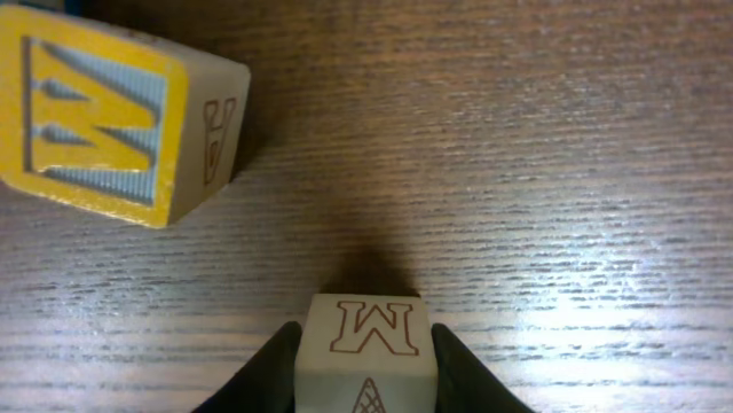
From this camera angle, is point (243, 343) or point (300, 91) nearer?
point (300, 91)

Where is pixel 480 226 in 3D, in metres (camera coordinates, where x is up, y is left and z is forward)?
(-0.006, -0.031, 0.099)

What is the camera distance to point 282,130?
0.092 metres

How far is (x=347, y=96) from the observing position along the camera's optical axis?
8.9cm

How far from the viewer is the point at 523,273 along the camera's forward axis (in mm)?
103

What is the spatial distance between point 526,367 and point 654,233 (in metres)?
0.052

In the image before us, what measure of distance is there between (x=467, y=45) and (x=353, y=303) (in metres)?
0.068

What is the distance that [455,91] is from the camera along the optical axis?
89mm

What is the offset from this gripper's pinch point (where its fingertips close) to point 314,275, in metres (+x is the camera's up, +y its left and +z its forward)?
(0.015, 0.014, 0.010)

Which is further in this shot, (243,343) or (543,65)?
(243,343)

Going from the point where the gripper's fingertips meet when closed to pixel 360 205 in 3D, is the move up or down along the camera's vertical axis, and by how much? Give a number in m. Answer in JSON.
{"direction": "up", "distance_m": 0.035}

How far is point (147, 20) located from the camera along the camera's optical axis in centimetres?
8.5

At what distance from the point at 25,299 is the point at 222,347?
6.0cm

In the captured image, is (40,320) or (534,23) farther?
(40,320)

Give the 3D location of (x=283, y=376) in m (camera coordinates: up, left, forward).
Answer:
(-0.033, 0.015, 0.072)

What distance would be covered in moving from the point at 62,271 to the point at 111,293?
1.5cm

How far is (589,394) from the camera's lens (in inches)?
4.54

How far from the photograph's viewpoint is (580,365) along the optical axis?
0.112 m

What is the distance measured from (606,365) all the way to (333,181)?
0.325 feet

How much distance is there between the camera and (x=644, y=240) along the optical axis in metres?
0.099

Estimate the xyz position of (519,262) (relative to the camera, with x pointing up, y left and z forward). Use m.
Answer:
(-0.016, -0.043, 0.102)

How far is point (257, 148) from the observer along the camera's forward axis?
0.094 metres

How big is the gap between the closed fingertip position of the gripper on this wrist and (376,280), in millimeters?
17

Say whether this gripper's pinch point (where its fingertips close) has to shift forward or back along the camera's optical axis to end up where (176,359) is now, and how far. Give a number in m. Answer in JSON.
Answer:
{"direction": "forward", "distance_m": 0.020}

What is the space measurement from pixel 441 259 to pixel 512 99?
4.5 centimetres
